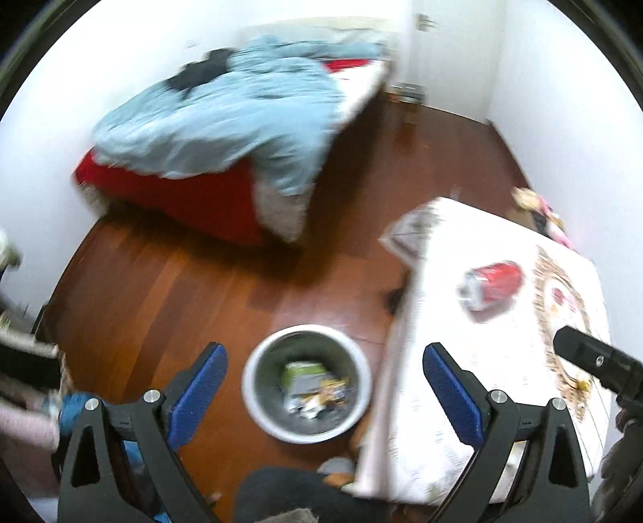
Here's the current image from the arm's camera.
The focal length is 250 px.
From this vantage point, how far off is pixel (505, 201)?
Maybe 113.2 centimeters.

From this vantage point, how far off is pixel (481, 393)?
Maybe 6.7 centimeters.

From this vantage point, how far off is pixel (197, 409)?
Maybe 7.5 centimeters.

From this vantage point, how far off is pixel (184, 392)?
Maybe 7.0 centimeters.

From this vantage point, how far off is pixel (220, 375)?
Maybe 10.1 centimeters.

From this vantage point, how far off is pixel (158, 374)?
Maybe 70.0 centimeters.

